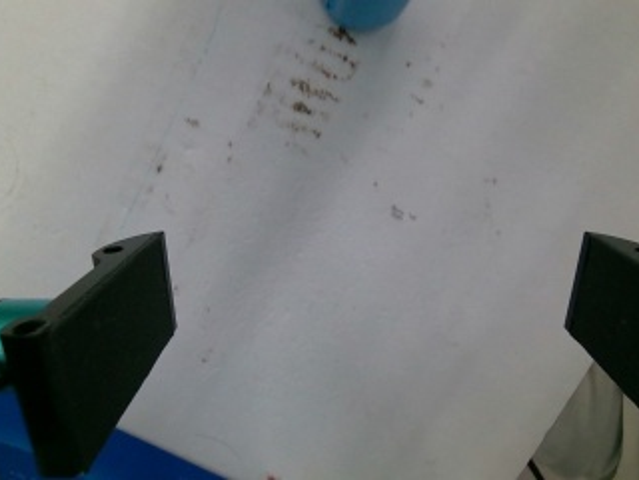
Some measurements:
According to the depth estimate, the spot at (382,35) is 23.9 cm from the camera.
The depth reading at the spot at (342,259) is 25.7 cm.
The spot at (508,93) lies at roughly 24.7 cm from the camera.
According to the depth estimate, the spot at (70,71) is 23.5 cm from the camera.
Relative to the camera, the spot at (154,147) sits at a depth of 24.3 cm.
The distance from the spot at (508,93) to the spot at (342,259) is 13.6 cm.
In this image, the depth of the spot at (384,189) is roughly 25.2 cm.
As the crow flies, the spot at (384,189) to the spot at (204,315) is 12.9 cm.
